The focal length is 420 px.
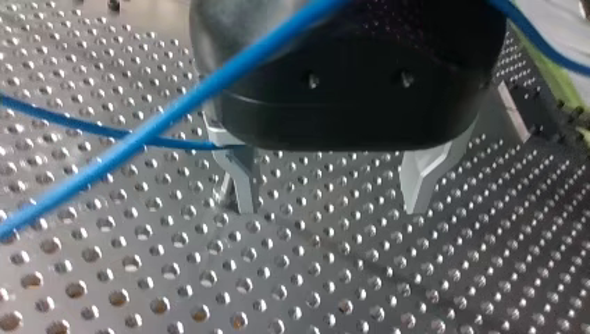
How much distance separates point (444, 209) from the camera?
0.324m

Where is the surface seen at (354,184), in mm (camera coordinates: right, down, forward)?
(40, 3, 313)

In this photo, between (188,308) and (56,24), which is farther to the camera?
(56,24)

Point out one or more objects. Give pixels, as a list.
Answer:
- blue cable [174,110]

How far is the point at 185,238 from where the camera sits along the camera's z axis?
24.1cm

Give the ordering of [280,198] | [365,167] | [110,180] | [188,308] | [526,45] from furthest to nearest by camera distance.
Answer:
[526,45], [365,167], [280,198], [110,180], [188,308]

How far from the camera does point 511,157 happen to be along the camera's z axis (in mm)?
408

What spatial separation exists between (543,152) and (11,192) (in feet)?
1.495

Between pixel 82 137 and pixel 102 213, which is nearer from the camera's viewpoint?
pixel 102 213

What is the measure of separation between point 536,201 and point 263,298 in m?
0.270

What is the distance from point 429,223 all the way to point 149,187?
0.194 m

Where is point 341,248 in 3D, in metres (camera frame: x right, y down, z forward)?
(0.026, 0.043, 0.267)

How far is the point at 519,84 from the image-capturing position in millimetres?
530

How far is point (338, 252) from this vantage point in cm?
26.7

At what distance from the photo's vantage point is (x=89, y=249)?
0.722 ft

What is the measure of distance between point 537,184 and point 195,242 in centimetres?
31.8

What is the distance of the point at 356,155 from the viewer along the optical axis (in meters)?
0.337

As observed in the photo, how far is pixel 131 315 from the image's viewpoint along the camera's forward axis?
20.4cm
